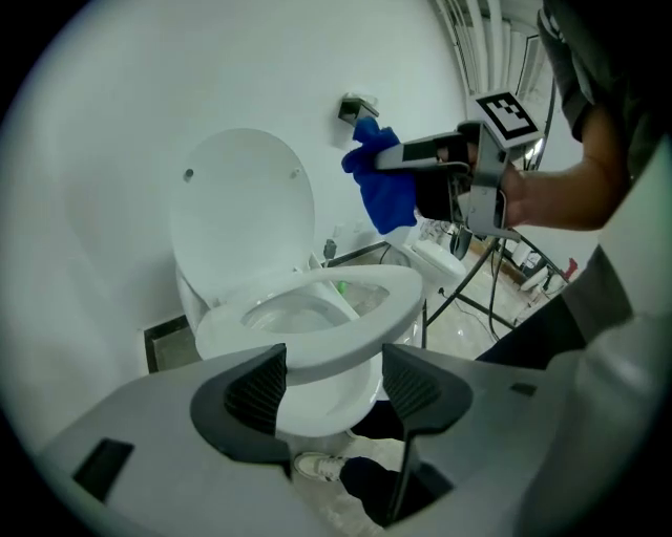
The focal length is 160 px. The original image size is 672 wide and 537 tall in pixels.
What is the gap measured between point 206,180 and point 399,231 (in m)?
1.108

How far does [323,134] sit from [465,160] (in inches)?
28.26

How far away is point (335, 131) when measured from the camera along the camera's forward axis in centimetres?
61.7

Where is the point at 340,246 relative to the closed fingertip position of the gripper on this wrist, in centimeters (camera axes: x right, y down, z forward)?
(2.7, -22.3, 115.1)

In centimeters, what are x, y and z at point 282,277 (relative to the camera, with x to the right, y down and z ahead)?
(-16.1, 2.8, 46.3)

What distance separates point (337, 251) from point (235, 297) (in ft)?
3.148

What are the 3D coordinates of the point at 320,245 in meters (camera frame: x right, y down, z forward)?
(-0.107, -0.153, 1.078)

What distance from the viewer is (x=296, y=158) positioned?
0.351m

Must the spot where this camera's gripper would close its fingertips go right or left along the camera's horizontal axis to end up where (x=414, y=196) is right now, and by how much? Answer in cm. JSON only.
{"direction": "right", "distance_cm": 8.1}

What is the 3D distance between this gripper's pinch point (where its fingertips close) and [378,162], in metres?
0.187

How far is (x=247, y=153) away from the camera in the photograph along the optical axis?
0.882 ft

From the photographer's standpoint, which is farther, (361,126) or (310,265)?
(310,265)

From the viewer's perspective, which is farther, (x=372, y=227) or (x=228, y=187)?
(x=372, y=227)

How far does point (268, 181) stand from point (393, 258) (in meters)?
1.199

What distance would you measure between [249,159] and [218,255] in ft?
0.735

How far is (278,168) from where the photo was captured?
337 mm

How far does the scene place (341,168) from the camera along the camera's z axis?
0.784 metres

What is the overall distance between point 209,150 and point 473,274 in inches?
42.25

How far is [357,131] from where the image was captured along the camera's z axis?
0.470 ft

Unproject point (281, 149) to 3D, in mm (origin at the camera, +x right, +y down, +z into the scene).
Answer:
(-129, -283, 314)

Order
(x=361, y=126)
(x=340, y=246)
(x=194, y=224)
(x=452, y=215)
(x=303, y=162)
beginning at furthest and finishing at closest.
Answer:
(x=340, y=246)
(x=303, y=162)
(x=194, y=224)
(x=452, y=215)
(x=361, y=126)

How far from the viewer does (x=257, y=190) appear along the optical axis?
1.081 ft

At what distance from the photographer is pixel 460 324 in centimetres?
119.8

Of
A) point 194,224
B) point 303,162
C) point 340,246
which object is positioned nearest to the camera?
point 194,224

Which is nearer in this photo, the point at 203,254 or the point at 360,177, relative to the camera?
the point at 360,177

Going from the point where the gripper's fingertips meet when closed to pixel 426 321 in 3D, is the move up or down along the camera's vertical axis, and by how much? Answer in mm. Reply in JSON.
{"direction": "down", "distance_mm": 301}

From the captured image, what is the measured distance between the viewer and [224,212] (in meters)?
0.291
